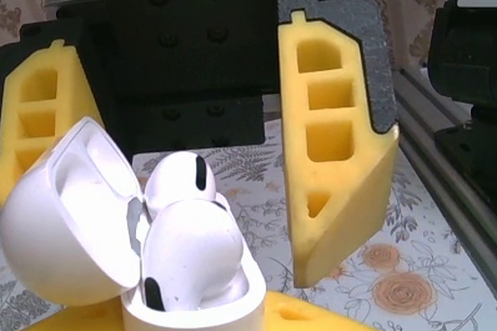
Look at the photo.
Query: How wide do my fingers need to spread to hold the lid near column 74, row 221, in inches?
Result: The lid near column 74, row 221 is approximately 0.8 in in width.
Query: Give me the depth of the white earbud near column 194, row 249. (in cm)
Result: Measured from the camera, the white earbud near column 194, row 249 is 6.8 cm away.
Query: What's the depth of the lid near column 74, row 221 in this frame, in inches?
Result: The lid near column 74, row 221 lies at roughly 2.5 in from the camera.
